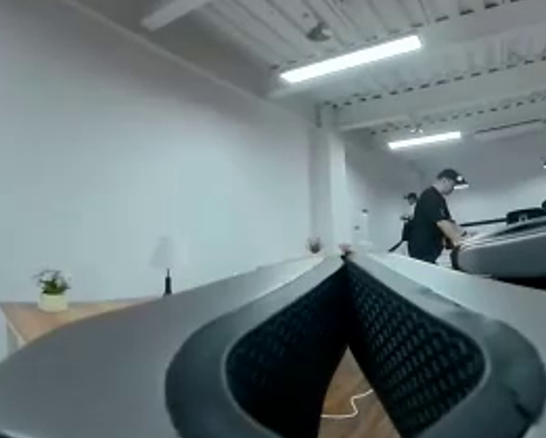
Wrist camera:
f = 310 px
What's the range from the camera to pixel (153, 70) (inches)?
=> 91.0 in
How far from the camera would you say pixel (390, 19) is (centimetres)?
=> 210.8 cm
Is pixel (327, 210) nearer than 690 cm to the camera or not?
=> Yes
